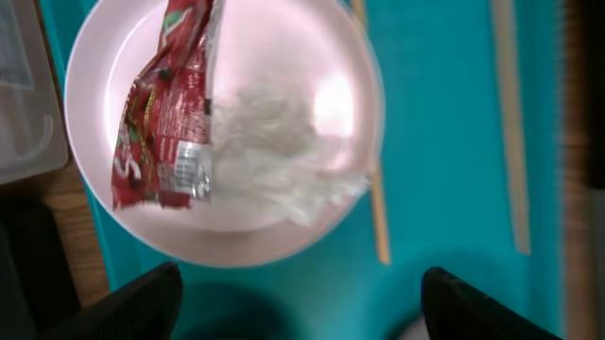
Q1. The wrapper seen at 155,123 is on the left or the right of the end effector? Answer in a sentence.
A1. To grasp the wrapper seen at 155,123, the jaws have to slide left.

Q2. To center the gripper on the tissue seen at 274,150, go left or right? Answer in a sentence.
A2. To grasp the tissue seen at 274,150, the jaws have to slide left.

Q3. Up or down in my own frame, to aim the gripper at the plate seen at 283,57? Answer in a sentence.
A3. In the gripper's frame, pointing straight at the plate seen at 283,57 requires the gripper to move up.

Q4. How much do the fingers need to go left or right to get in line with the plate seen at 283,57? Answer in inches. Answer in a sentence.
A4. The left/right gap between the gripper fingers and the plate seen at 283,57 measures 0.5 in left.

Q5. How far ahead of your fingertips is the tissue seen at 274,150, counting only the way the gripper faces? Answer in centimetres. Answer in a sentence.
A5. Along where the gripper points, the separation between its tips and the tissue seen at 274,150 is 12.5 cm.

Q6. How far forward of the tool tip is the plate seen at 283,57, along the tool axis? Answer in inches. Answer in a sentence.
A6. The plate seen at 283,57 lies ahead of the gripper tips, along the gripper axis, by 5.6 in.

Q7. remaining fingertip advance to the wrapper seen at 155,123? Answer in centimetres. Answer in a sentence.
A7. The fingertips would draw even with the wrapper seen at 155,123 after a forward move of 10.4 cm.

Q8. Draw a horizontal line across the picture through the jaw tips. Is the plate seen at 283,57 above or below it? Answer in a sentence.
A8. The plate seen at 283,57 appears above the jaw tips in the picture.

